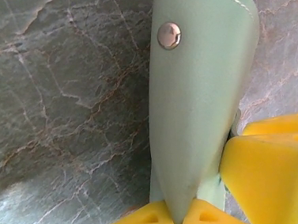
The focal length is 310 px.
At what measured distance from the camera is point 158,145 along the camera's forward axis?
0.092 meters

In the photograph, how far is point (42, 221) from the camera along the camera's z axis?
0.357 ft

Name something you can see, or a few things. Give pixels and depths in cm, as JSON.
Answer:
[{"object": "snap", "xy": [169, 36], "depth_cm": 8.3}]

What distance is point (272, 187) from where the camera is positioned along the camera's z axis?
8.5 cm

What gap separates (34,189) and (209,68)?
0.068m

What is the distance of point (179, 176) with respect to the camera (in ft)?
0.294

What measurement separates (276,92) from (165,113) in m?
0.138

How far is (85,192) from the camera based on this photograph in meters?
0.118

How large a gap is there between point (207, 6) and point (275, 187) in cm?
5.3

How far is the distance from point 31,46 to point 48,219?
0.194ft

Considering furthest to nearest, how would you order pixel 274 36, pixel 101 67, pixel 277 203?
pixel 274 36
pixel 101 67
pixel 277 203

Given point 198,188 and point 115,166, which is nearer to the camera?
point 198,188

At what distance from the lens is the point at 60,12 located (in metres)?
0.092

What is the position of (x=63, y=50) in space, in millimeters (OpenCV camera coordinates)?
(-26, -18, 96)

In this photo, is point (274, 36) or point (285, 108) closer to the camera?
point (274, 36)

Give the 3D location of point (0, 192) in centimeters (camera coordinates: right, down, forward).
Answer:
(-4.4, 2.4, 9.6)

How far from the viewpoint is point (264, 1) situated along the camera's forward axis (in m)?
0.160

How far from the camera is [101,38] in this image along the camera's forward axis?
10.3 cm
